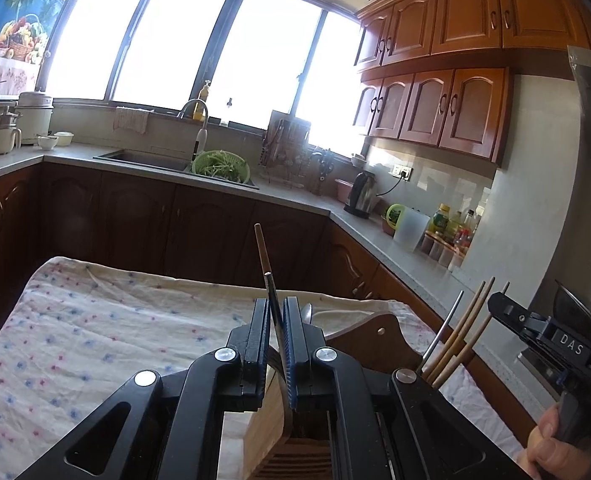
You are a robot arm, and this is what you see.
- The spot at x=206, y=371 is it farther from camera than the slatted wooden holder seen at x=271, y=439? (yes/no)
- no
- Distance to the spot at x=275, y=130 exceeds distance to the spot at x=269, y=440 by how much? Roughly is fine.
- Roughly 4 ft.
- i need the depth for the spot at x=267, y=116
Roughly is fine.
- That's 5 ft.
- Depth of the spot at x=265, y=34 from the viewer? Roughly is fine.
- 5 ft from the camera.
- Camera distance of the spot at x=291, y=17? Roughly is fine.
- 5 ft.
